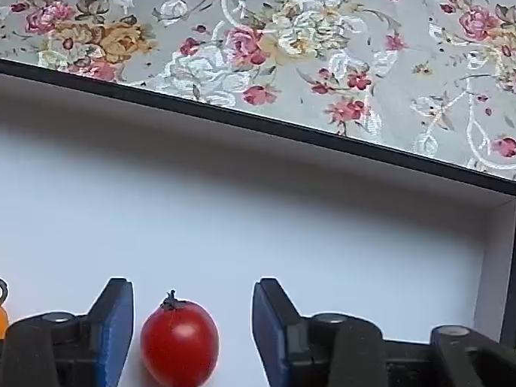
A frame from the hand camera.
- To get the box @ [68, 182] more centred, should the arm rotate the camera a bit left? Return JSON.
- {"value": "yes"}
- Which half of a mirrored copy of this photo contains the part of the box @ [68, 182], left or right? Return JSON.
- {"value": "right"}
